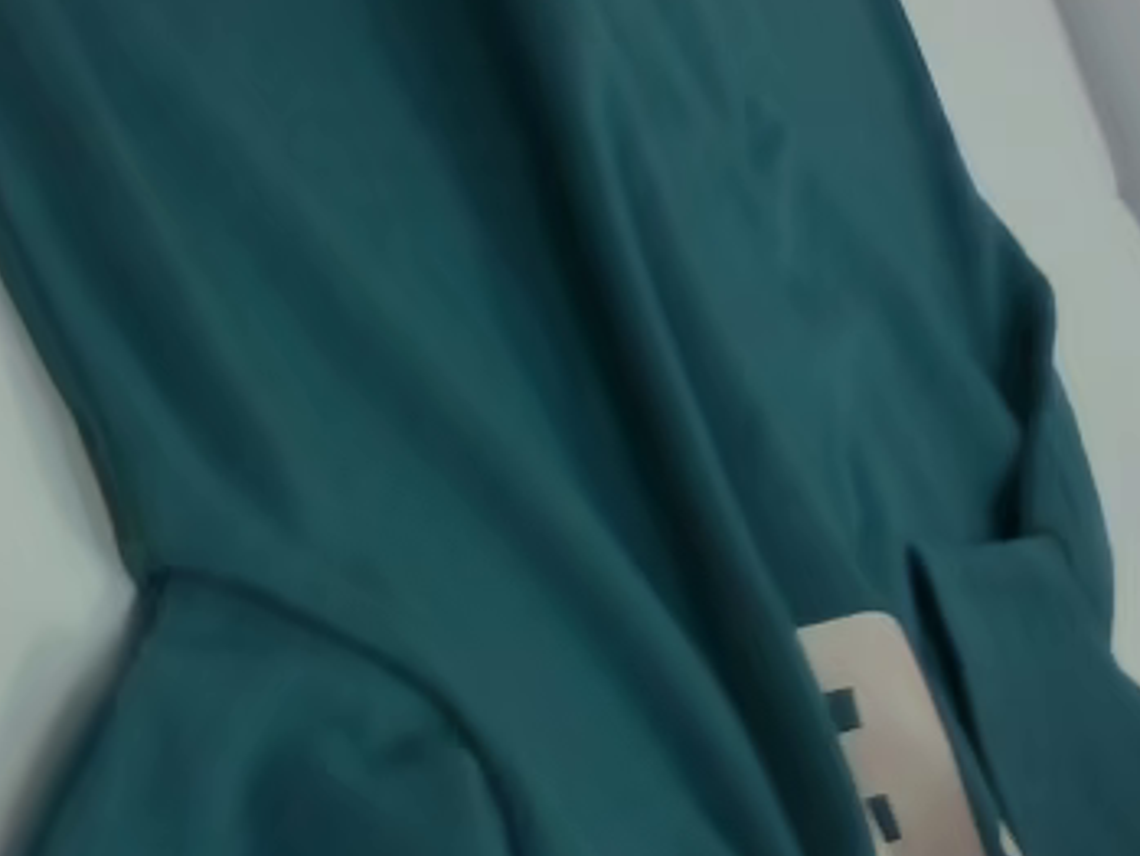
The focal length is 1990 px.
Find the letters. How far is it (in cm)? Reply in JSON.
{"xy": [890, 759], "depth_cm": 36.1}
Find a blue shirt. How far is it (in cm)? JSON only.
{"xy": [589, 648], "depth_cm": 31.8}
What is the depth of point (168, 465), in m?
0.248
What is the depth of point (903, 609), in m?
0.438
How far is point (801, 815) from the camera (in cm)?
34.8
